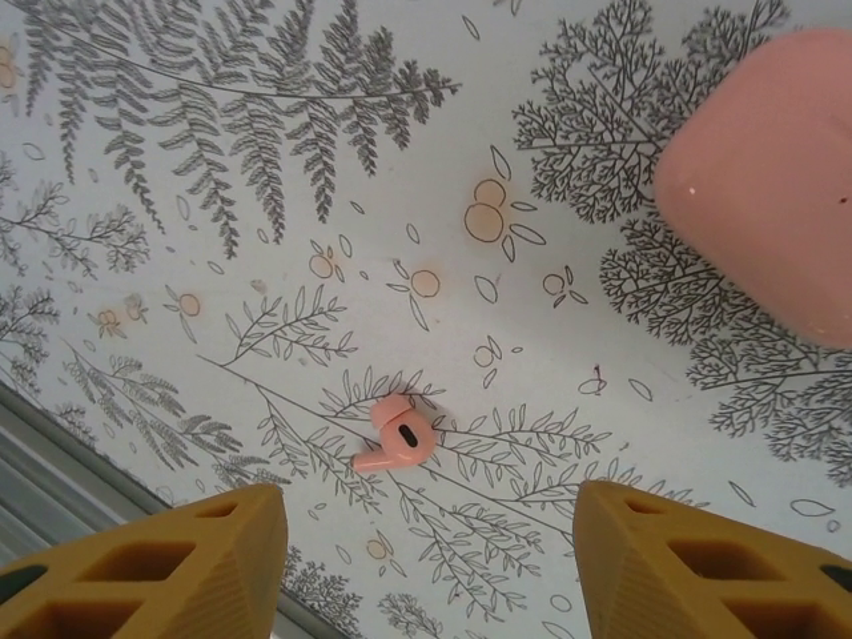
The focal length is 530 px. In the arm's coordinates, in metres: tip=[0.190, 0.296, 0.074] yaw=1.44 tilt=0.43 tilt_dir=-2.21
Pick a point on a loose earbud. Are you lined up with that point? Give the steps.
Loose earbud: pixel (396, 433)
Going straight down, the gripper lands at: (511, 388)
Gap right in the picture ≈ -0.031 m
Gap up in the picture ≈ -0.013 m
Picture right, in the arm's axes = (cos(yaw), sin(yaw)) = (cos(1.44), sin(1.44)) = (0.130, 0.991)
Picture up, in the arm's axes = (-sin(yaw), cos(yaw)) = (-0.991, 0.130)
Move = gap right × picture right + gap up × picture up = -0.031 × (0.130, 0.991) + (-0.013) × (-0.991, 0.130) = (0.009, -0.032) m
Target = tip + move = (0.190, 0.296) + (0.009, -0.032) = (0.199, 0.264) m
Length of the move = √(0.009² + (-0.032)²) = 0.033 m
Lined up (within 0.02 m)? 0.033 ≥ 0.02, so no
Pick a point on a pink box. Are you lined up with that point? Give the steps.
Pink box: pixel (779, 187)
Going straight down, the gripper lands at: (511, 388)
Gap right in the picture ≈ 0.054 m
Gap up in the picture ≈ 0.056 m
Picture right, in the arm's axes = (cos(yaw), sin(yaw)) = (cos(1.44), sin(1.44)) = (0.130, 0.991)
Picture up, in the arm's axes = (-sin(yaw), cos(yaw)) = (-0.991, 0.130)
Move = gap right × picture right + gap up × picture up = 0.054 × (0.130, 0.991) + 0.056 × (-0.991, 0.130) = (-0.048, 0.061) m
Target = tip + move = (0.190, 0.296) + (-0.048, 0.061) = (0.142, 0.357) m
Length of the move = √((-0.048)² + 0.061²) = 0.078 m
Lined up (within 0.02 m)? 0.078 ≥ 0.02, so no
